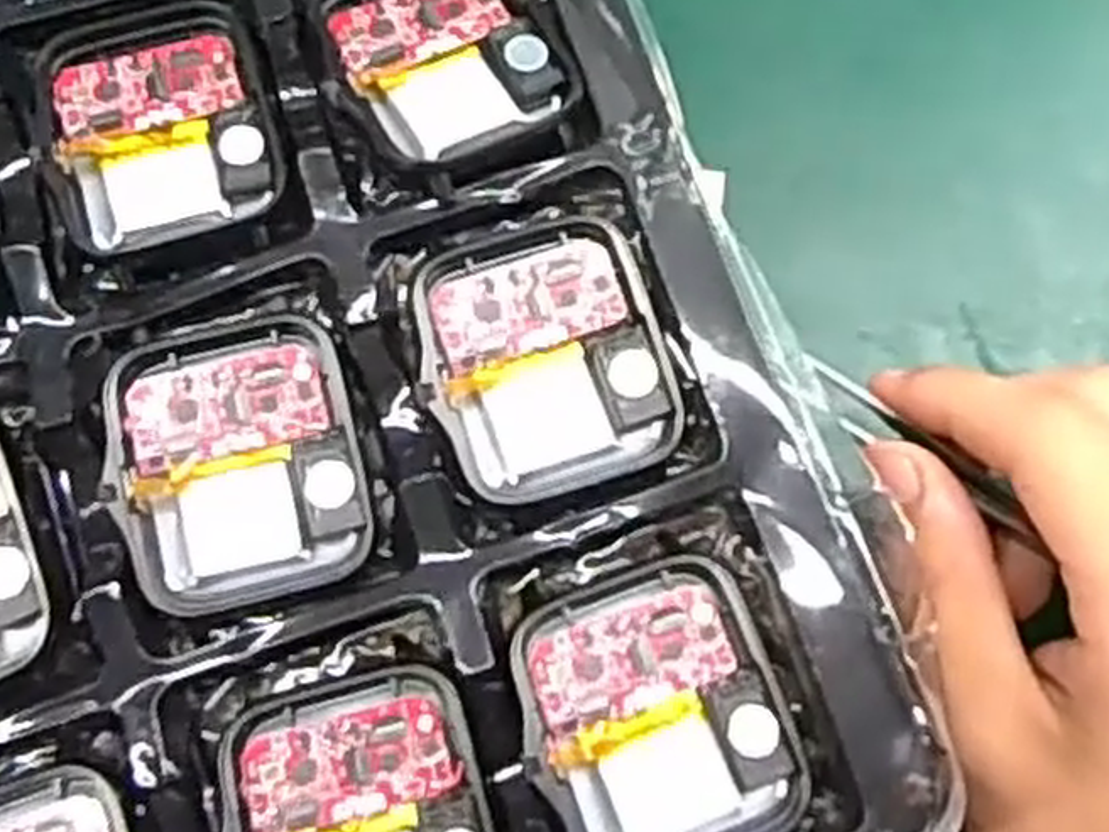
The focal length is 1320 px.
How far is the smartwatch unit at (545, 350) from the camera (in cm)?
21.1
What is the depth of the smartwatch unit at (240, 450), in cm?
20.6
